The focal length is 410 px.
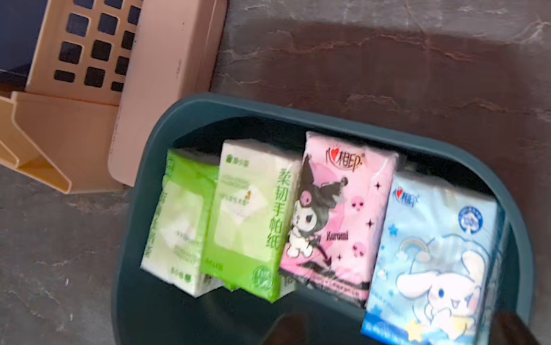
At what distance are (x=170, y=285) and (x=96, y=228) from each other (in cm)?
14.7

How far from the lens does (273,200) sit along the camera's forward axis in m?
0.240

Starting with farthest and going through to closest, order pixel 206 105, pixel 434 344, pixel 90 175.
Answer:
pixel 90 175, pixel 206 105, pixel 434 344

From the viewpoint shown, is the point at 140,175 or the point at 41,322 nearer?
the point at 140,175

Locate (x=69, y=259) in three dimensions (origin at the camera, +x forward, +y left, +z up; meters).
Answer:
(0.467, 0.179, -0.069)

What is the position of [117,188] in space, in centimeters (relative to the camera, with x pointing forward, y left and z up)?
(41.5, 12.8, -0.8)

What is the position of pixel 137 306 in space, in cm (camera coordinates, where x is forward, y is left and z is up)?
(31.4, 8.1, -7.6)

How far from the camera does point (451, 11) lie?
9.12 inches

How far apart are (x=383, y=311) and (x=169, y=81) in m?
0.236

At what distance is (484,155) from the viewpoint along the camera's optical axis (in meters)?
0.219

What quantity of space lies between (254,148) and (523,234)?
0.152 meters

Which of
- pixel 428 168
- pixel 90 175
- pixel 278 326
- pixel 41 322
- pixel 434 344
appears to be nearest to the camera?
pixel 278 326

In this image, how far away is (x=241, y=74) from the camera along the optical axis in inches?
13.46

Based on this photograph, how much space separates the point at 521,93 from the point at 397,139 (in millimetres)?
86

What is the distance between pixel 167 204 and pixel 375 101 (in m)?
0.144

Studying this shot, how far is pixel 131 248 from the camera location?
12.19 inches

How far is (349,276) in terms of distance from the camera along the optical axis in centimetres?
21.2

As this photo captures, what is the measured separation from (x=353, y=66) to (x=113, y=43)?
208mm

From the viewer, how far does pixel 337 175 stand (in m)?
0.216

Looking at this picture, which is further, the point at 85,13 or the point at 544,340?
the point at 85,13

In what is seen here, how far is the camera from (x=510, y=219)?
156 millimetres

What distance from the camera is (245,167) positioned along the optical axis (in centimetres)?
25.1

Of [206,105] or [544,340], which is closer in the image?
[544,340]
